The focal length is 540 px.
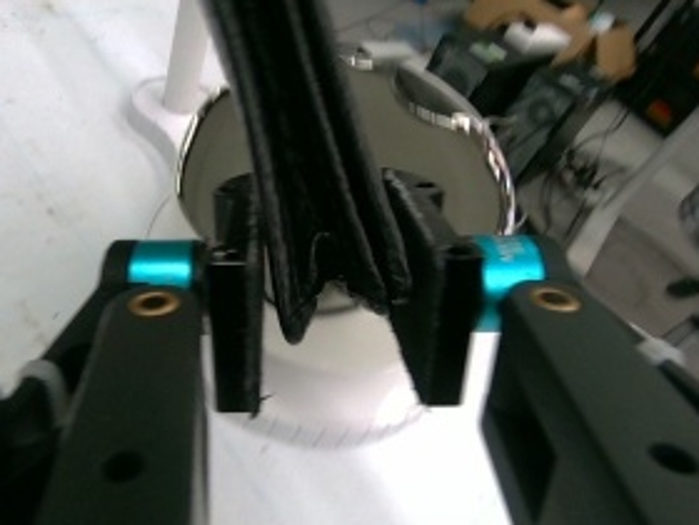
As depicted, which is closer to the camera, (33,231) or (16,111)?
(33,231)

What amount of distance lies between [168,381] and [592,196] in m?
1.930

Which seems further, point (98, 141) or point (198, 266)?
point (98, 141)

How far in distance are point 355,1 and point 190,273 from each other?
2.612m

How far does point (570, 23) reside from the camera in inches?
88.67

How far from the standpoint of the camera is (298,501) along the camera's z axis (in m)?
0.210

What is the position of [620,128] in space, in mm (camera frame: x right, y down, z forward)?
(1065, -534, 2293)

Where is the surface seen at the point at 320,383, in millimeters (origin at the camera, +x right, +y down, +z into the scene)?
(-13, 51, 232)

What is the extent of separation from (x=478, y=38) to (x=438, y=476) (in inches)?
59.17

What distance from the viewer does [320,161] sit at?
88 mm

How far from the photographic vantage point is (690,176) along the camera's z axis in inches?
86.88

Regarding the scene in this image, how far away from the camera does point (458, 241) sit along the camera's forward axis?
0.092 m

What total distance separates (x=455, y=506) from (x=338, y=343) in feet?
0.325

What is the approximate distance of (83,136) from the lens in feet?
0.971

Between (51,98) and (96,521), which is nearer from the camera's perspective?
(96,521)

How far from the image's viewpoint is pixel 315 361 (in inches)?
7.83

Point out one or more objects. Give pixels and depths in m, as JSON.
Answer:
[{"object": "flat black folded wallet", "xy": [300, 138], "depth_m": 0.086}]

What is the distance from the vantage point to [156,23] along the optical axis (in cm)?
40.6
